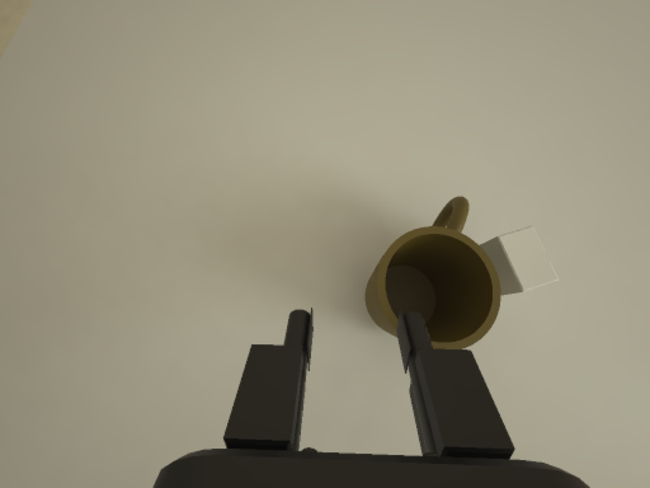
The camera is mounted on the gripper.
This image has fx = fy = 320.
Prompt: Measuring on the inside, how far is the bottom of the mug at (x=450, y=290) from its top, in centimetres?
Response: 7 cm

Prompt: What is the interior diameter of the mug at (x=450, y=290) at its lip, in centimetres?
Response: 6 cm

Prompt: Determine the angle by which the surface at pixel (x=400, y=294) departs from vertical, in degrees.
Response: 90 deg

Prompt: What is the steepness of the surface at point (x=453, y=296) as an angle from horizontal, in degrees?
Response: 85 deg

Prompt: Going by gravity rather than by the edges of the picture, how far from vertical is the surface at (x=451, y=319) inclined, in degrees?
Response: 4 deg

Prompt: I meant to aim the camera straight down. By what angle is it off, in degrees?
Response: 15 deg

